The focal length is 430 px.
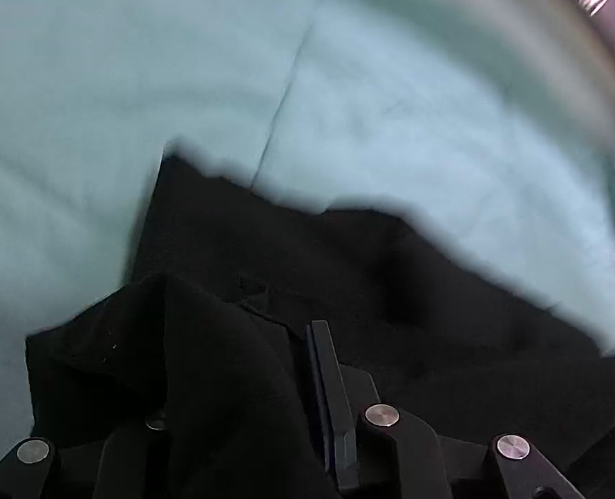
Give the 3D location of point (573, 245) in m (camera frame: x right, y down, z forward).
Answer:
(0.434, 0.001, 0.600)

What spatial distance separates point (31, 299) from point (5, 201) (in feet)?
0.169

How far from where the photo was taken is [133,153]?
221 mm

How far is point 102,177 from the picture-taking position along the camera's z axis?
20.3 cm

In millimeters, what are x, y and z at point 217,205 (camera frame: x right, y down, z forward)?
(-46, -23, 216)

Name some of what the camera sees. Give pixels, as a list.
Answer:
- large black jacket [349, 270]
- mint-green bed [5, 27]

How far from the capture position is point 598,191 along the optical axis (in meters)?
0.808

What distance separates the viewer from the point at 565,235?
0.596 meters

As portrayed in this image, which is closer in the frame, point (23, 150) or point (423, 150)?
point (23, 150)

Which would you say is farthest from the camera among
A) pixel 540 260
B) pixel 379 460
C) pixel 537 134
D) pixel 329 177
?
pixel 537 134

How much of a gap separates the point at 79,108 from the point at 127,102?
0.106 ft

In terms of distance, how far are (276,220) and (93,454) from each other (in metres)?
0.172

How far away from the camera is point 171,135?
0.799 feet

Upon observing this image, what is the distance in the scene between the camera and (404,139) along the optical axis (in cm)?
40.2

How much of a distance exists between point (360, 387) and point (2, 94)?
0.231 m

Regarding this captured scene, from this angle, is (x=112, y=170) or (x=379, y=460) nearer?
(x=379, y=460)

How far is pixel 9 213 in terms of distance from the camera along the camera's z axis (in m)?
0.163

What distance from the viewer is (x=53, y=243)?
171mm
